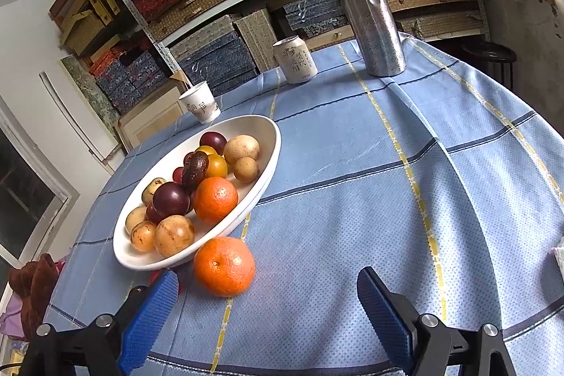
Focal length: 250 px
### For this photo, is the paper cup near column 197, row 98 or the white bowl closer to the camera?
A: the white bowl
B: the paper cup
A

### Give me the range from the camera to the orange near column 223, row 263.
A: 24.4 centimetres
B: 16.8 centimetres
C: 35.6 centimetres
B

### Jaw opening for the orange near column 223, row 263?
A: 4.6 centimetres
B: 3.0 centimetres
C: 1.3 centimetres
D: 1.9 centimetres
A

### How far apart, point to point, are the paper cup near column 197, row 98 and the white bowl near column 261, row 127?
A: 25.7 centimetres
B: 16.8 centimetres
A

